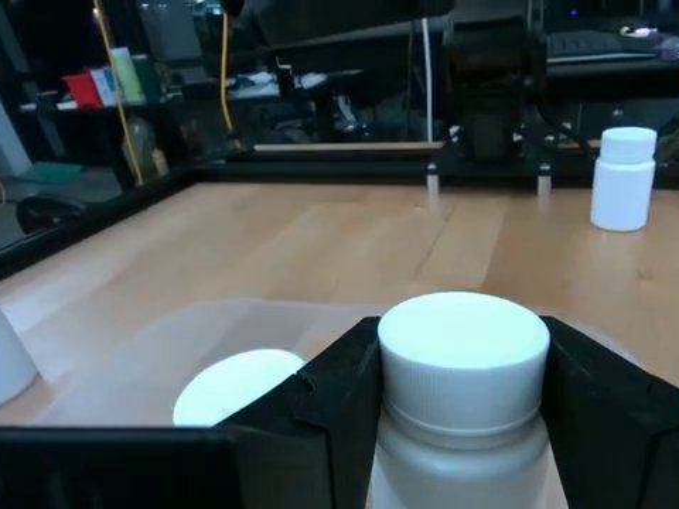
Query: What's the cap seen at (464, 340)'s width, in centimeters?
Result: about 3.1 centimeters
